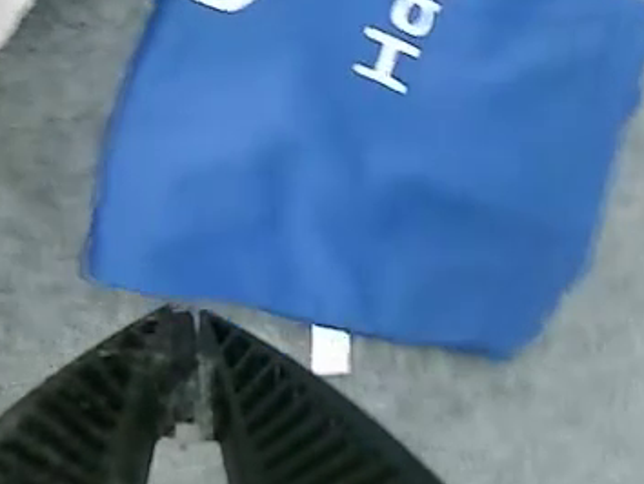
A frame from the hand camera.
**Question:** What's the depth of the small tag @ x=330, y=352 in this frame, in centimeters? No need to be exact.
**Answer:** 30 cm or so.

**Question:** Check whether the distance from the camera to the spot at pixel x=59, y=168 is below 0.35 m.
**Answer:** Yes

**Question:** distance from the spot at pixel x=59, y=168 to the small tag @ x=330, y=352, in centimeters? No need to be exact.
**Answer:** Best guess: 12 cm.

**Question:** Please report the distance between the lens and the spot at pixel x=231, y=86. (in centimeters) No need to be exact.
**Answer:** About 26 cm from the camera.

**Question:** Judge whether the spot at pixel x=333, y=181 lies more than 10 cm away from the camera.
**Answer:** Yes

